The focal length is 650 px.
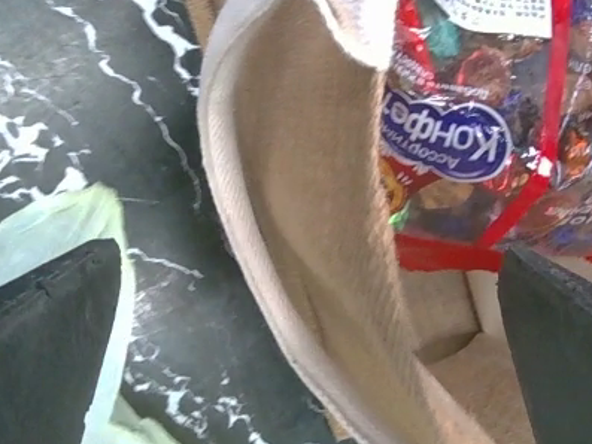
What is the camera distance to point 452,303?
0.407 m

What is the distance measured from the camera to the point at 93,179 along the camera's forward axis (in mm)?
354

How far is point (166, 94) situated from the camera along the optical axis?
0.363 meters

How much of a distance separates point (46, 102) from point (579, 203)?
267 millimetres

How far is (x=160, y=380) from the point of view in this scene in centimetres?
37.9

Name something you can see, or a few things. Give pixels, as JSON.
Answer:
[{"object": "brown paper bag", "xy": [307, 160]}]

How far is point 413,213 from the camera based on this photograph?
0.915 feet

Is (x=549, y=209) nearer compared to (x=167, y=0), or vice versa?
(x=549, y=209)

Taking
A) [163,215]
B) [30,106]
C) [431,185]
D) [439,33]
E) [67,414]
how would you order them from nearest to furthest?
[67,414] → [439,33] → [431,185] → [30,106] → [163,215]

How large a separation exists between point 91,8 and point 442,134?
215 mm

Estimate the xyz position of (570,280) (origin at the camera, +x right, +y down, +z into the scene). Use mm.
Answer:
(50, 11, 115)

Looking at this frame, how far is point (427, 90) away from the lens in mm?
227

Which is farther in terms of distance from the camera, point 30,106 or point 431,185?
point 30,106

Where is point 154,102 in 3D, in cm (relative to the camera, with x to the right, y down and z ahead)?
(-7.9, -6.8, 36.1)

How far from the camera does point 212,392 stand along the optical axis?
0.391m

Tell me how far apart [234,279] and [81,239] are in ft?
0.428

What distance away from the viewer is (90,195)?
28.1 cm

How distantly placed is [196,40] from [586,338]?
30.9 cm
